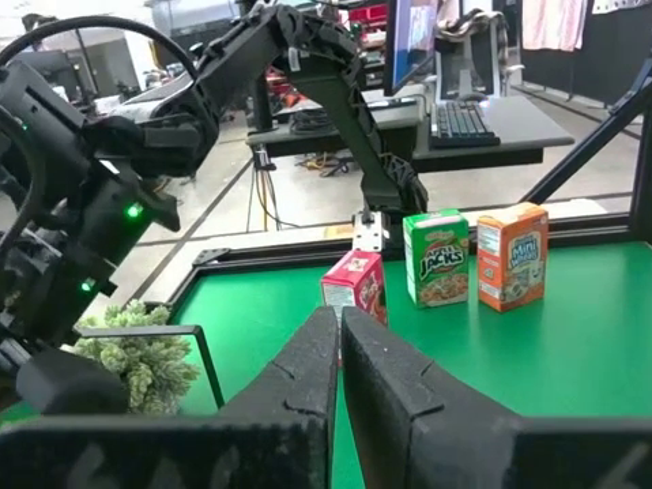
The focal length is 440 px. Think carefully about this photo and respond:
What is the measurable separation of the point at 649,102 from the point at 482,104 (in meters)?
0.88

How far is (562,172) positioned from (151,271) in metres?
2.62

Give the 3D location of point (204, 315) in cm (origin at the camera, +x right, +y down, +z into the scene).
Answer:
(-18.6, 10.8, 66.4)

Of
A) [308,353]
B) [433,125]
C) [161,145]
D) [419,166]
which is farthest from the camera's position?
[433,125]

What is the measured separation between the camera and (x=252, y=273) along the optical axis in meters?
0.77

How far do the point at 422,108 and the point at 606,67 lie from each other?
4.22m

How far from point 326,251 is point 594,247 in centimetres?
41.7

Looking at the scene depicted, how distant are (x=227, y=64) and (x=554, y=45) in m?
5.54

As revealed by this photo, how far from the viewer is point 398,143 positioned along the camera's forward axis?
3.711ft

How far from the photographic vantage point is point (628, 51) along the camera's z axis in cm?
410.0

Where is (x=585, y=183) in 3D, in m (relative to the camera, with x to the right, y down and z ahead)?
(1.747, -0.413, 3.074)

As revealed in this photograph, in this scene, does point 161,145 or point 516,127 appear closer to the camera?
point 161,145

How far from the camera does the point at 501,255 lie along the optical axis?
21.30 inches

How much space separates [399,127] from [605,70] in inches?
172.34

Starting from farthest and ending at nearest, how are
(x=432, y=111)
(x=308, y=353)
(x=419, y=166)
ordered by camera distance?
(x=432, y=111), (x=419, y=166), (x=308, y=353)

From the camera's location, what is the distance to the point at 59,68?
375.8 cm

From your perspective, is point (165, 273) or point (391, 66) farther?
point (165, 273)

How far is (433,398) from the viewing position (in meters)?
0.06

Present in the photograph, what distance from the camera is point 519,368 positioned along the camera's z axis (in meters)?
0.48

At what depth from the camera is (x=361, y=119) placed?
1.829 ft

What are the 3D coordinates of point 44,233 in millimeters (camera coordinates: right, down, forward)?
(-183, -7, 273)

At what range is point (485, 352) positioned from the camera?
51.4cm

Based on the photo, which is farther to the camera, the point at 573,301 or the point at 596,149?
the point at 596,149
